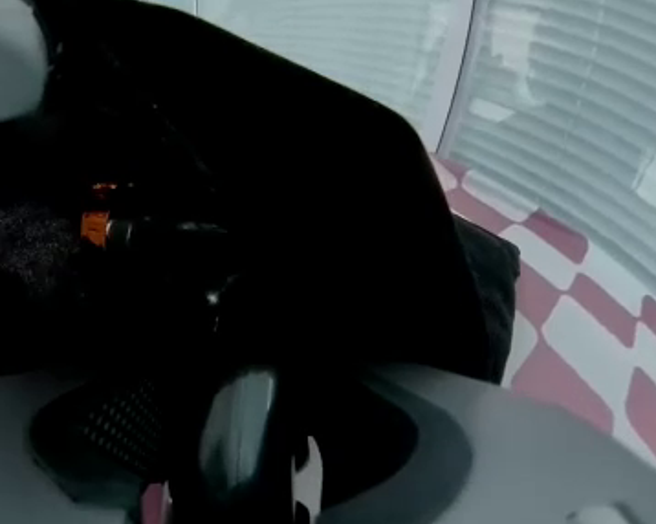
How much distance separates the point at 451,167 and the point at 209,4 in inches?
40.46

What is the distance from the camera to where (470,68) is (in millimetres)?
324

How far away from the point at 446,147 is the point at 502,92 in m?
0.11

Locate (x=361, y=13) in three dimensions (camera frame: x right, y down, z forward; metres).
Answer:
(0.086, -0.425, 0.381)

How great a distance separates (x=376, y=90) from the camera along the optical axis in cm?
44.4

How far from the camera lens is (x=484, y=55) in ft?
1.00

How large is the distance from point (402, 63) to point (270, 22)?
41.4cm

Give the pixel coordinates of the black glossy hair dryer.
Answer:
(233,471)

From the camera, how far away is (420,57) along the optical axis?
360mm

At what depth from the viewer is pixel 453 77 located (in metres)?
0.34

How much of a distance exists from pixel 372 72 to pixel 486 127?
218 mm

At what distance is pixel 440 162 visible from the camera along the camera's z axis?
0.38 m

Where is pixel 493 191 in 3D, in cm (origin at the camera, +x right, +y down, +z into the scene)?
(21.4, -8.1, 33.8)

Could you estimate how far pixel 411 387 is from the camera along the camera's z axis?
6.8cm

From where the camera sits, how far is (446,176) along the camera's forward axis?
0.35m

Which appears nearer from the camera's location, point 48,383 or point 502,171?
point 48,383
